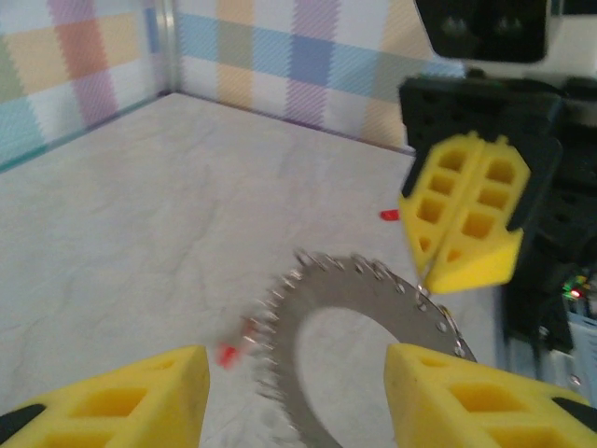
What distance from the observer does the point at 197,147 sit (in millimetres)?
661

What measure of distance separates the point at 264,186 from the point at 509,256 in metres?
0.469

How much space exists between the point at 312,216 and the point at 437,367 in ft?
1.513

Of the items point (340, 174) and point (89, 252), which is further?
point (340, 174)

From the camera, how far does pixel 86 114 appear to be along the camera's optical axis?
0.693m

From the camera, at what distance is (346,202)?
0.571 metres

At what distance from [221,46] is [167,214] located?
47.2cm

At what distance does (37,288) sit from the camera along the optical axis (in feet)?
1.286

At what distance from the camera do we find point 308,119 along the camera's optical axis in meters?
0.811

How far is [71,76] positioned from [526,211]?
2.447ft

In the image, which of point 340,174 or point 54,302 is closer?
point 54,302

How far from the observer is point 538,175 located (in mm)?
134

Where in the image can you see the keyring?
(364, 289)

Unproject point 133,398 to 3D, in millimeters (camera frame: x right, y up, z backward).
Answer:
(-31, -34, -71)

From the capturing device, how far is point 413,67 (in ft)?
2.214

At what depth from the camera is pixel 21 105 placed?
0.577m

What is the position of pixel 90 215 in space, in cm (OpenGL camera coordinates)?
(-27.4, 1.4, -49.2)
